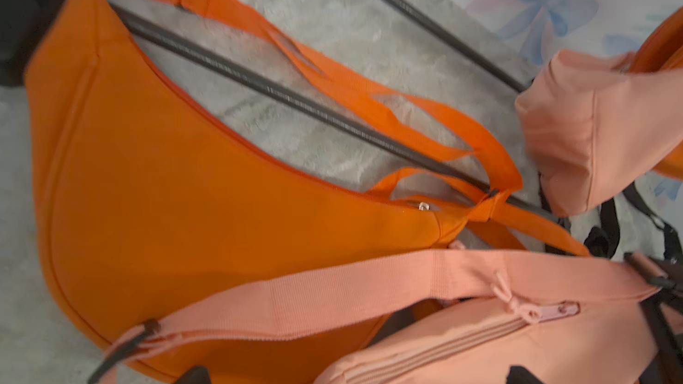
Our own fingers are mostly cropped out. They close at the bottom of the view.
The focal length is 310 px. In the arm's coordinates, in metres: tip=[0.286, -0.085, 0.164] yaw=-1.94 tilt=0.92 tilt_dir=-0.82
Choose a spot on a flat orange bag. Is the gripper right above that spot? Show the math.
Flat orange bag: pixel (163, 189)
Going straight down, the gripper lands at: (254, 344)
Gap right in the image ≈ -0.070 m
Gap up in the image ≈ 0.090 m
Image right, in the arm's axes = (cos(yaw), sin(yaw)) = (cos(-1.94), sin(-1.94)) = (-0.361, -0.933)
Image up, in the arm's axes = (-sin(yaw), cos(yaw)) = (0.933, -0.361)
Move = gap right * image right + gap up * image up = -0.070 * (-0.361, -0.933) + 0.090 * (0.933, -0.361) = (0.109, 0.033) m
Target = tip + move = (0.286, -0.085) + (0.109, 0.033) = (0.395, -0.052) m
Distance to move = sqrt(0.109^2 + 0.033^2) = 0.114 m
Lined up (within 0.02 m)? 0.114 >= 0.02, so no
